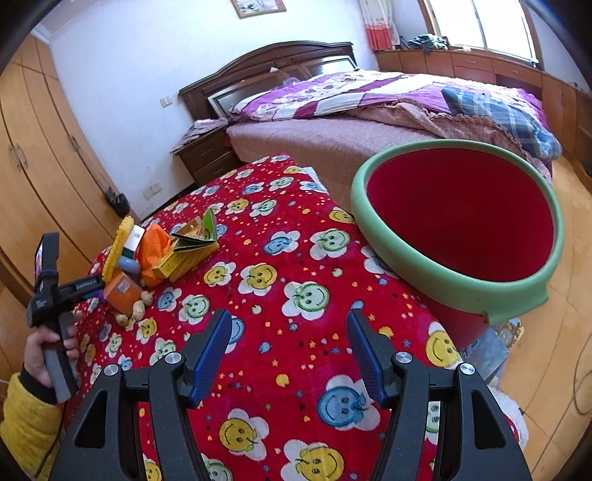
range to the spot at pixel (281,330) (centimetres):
16.3
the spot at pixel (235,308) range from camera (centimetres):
19.3
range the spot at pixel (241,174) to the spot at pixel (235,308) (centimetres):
30.6
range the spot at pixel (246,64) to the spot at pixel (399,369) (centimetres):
238.9
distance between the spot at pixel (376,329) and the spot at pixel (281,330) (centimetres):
6.9
